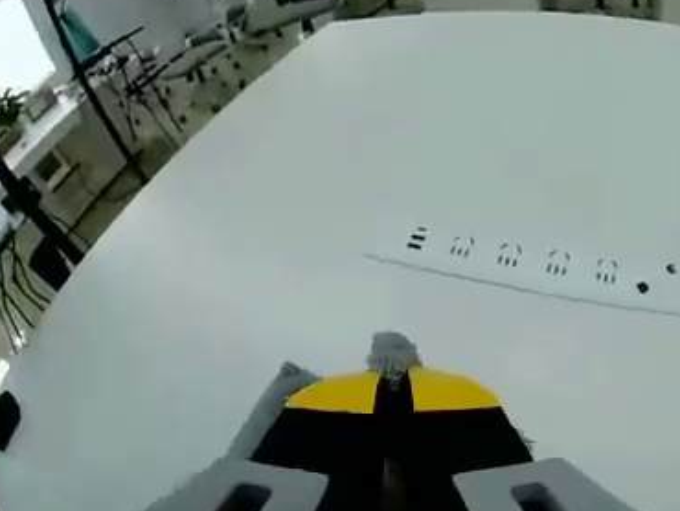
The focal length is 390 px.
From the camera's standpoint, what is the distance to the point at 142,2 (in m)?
3.384

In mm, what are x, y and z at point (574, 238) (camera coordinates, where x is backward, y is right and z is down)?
(-288, 198, -9)

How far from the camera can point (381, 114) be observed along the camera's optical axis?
0.498 m

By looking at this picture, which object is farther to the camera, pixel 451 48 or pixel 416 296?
pixel 451 48

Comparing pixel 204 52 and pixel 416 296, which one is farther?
pixel 204 52

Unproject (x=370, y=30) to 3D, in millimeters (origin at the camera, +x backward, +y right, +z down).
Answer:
(-734, 57, -480)

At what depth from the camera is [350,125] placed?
0.505 m

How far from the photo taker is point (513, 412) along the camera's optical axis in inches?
9.00

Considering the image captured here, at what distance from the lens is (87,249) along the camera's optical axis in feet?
6.945

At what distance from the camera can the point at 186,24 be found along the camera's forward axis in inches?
103.25

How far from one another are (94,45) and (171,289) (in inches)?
57.05

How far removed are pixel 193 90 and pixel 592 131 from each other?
3368mm

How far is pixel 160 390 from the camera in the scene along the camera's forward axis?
0.334m

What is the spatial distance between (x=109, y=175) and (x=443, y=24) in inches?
107.33

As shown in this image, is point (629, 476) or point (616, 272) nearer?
point (629, 476)

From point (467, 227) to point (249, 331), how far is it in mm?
220

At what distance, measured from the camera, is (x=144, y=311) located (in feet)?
1.347

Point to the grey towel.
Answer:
[390, 353]
